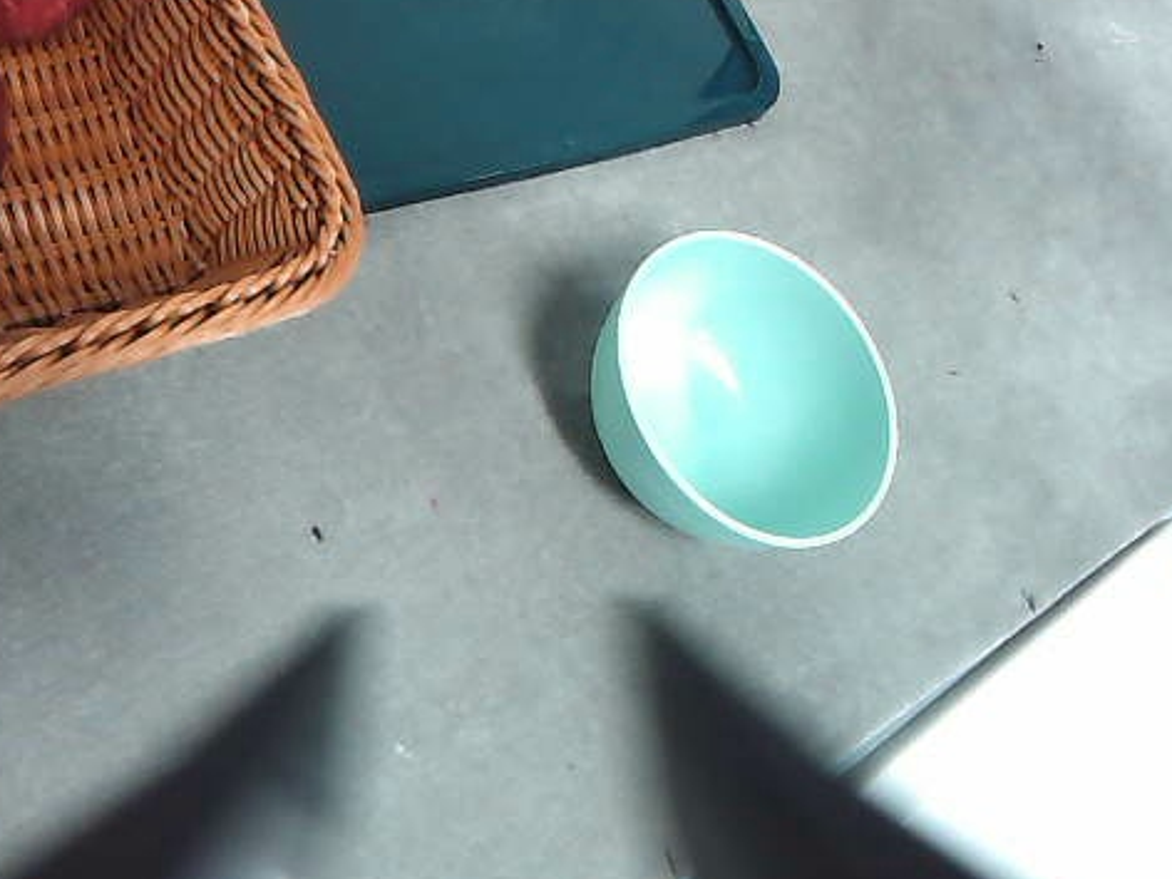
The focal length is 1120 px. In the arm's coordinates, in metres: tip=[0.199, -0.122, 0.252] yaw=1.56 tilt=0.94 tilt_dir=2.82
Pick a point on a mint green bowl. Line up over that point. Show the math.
Mint green bowl: at (748, 388)
Going straight down, the gripper lands at: (178, 862)
Offset right in the picture ~ 0.206 m
Offset up in the picture ~ 0.187 m
Picture right, in the arm's axes = (cos(yaw), sin(yaw)) = (cos(1.56), sin(1.56)) = (0.011, 1.000)
Picture up, in the arm's axes = (-sin(yaw), cos(yaw)) = (-1.000, 0.011)
Move = offset right * picture right + offset up * picture up = 0.206 * (0.011, 1.000) + 0.187 * (-1.000, 0.011) = (-0.185, 0.208) m
New position = tip + move = (0.199, -0.122) + (-0.185, 0.208) = (0.014, 0.086) m
Length of the move = sqrt((-0.185)**2 + 0.208**2) = 0.278 m
Already lined up (within 0.02 m)? 0.278 >= 0.02, so no
